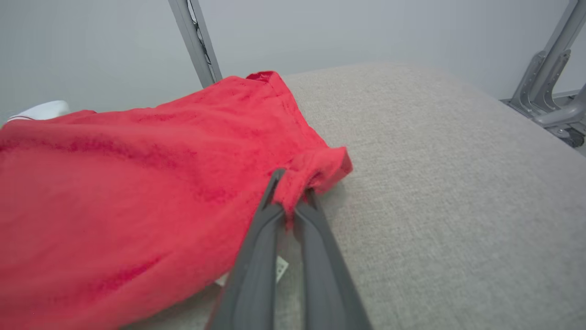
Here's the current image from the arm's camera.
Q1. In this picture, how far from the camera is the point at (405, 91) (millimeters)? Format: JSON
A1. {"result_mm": 275}

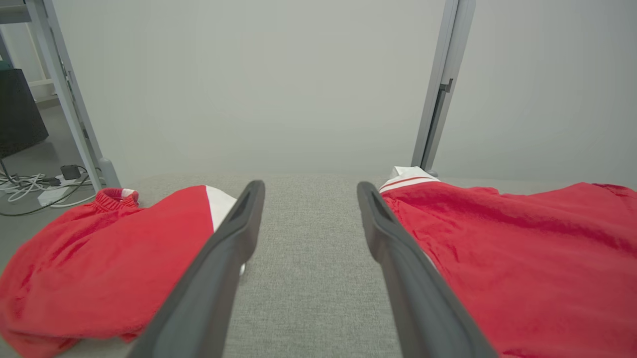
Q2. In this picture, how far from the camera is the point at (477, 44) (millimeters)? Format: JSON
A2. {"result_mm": 571}

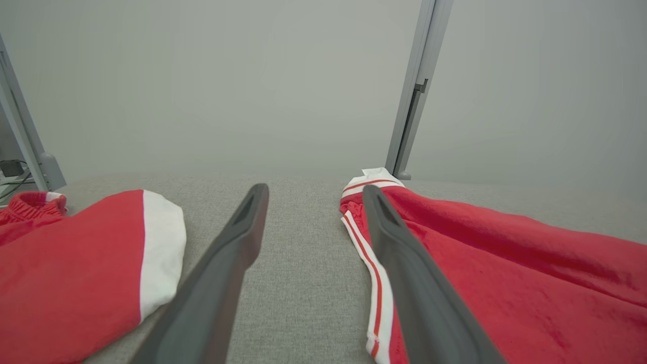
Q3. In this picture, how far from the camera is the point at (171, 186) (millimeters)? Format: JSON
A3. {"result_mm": 362}

